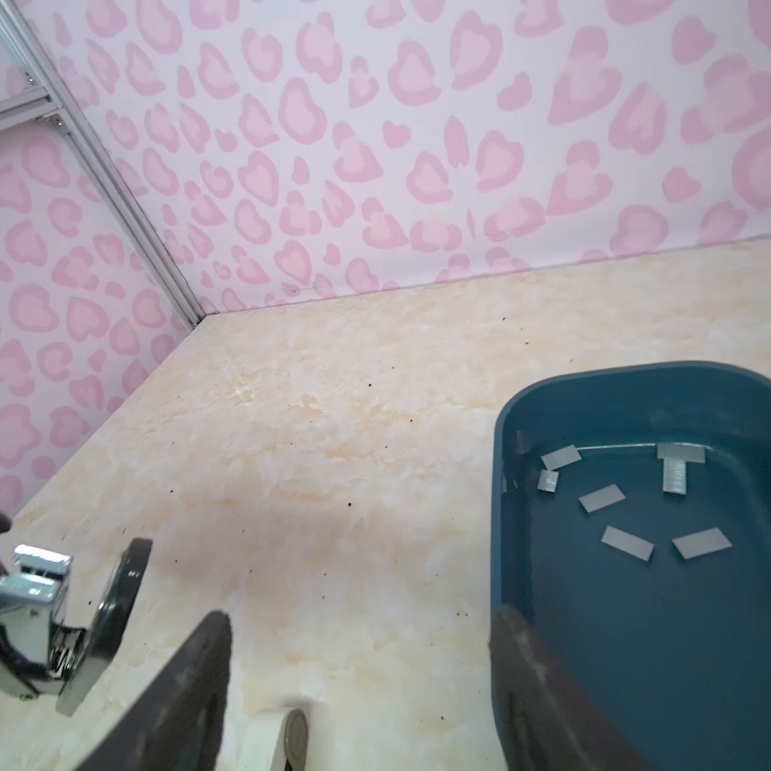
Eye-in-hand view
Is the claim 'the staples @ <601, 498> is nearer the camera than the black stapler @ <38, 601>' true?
no
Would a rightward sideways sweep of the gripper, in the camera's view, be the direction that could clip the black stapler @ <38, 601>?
no
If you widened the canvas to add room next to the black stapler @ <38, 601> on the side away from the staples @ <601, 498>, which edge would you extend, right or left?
left
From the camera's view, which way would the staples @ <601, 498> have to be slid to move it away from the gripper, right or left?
right
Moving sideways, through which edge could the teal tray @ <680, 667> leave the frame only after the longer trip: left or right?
left
